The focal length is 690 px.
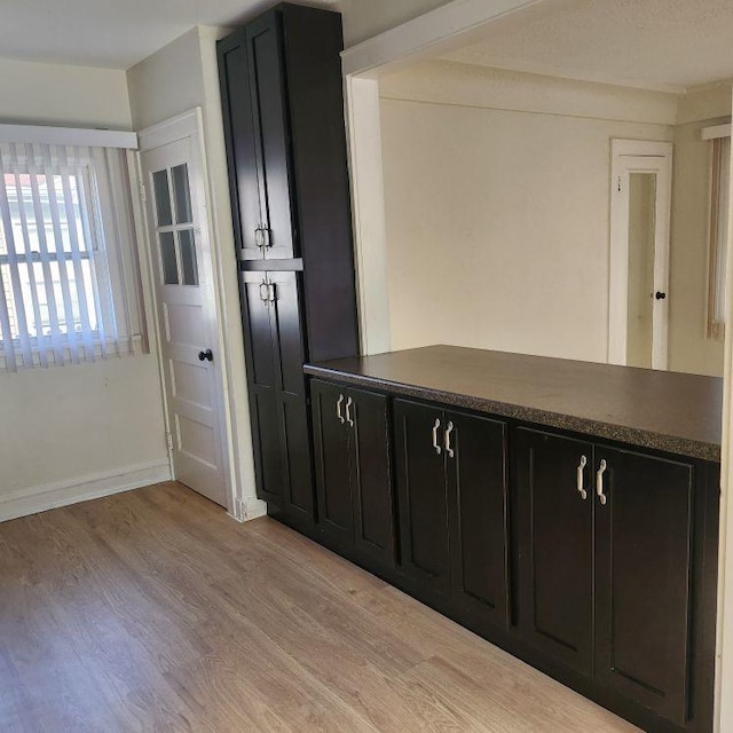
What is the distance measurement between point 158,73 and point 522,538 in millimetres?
3013

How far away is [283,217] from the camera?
308 cm

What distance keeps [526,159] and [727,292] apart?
3098mm

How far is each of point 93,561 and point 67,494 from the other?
2.92 ft

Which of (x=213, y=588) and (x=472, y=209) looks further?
(x=472, y=209)

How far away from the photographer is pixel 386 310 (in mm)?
3314

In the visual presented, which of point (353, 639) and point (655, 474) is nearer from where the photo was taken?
point (655, 474)

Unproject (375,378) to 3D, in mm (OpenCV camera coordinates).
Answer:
(33, 47, 2652)

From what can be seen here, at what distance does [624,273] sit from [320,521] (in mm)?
3172

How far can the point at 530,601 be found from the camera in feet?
7.11

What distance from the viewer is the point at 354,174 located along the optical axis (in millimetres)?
3119

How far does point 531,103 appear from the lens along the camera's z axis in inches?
171

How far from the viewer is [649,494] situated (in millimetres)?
1772

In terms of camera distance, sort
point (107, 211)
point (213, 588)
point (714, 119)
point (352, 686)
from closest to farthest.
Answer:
point (352, 686), point (213, 588), point (107, 211), point (714, 119)

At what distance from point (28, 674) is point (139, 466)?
6.28 ft

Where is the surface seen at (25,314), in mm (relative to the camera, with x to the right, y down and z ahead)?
(-1817, -278, 3656)

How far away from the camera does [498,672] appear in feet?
7.39

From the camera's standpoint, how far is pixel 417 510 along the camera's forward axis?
2.59 metres

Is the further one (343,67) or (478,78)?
(478,78)

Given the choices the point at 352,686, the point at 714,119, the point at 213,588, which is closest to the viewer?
the point at 352,686

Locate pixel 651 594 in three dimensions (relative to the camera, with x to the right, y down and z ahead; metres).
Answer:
(0.75, 0.60, 1.81)

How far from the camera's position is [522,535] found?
2.16 meters

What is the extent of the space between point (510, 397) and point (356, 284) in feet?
4.13
